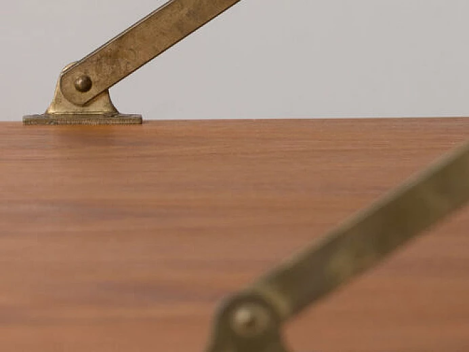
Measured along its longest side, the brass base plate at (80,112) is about 1.4 inches.
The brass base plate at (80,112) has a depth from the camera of 23.5 inches.
